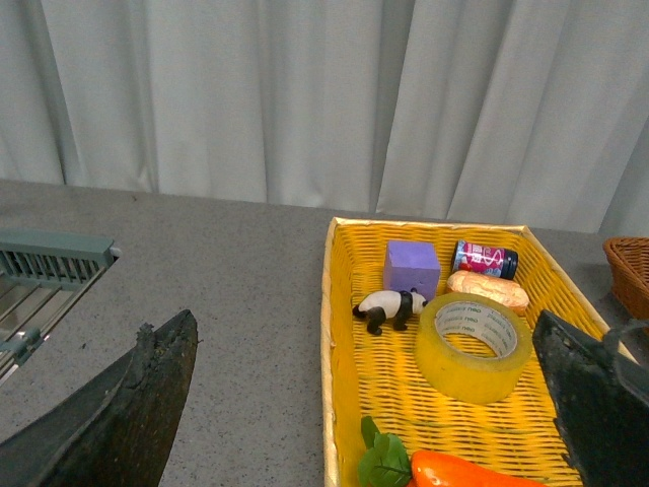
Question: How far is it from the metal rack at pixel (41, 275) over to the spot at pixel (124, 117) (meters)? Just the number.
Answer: 0.288

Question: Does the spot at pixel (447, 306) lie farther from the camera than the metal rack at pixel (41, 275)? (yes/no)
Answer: no

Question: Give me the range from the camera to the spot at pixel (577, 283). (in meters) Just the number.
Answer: 0.581

